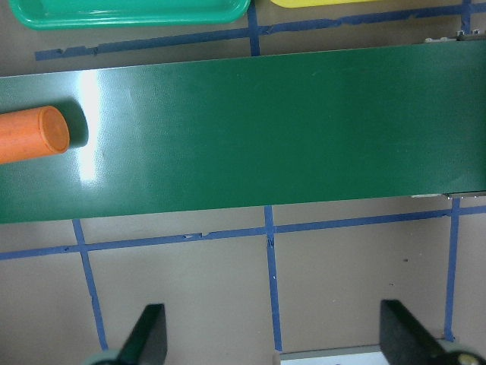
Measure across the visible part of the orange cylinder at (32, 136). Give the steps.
True size ≈ 4.5 cm
Edge pixels: (27, 109), (36, 156)
Size in the image = √((36 - 27)² + (156 - 109)²) = 48 px
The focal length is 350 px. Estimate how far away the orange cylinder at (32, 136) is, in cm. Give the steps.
Distance from the camera = focal length · true size / size in the image = 350 · 4.5 / 48 = 32.8 cm
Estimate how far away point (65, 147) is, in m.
0.340
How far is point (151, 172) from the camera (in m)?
0.362
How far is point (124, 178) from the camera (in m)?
0.363
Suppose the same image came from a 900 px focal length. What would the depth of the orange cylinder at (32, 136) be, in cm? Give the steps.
Distance from the camera = focal length · true size / size in the image = 900 · 4.5 / 48 = 84.4 cm
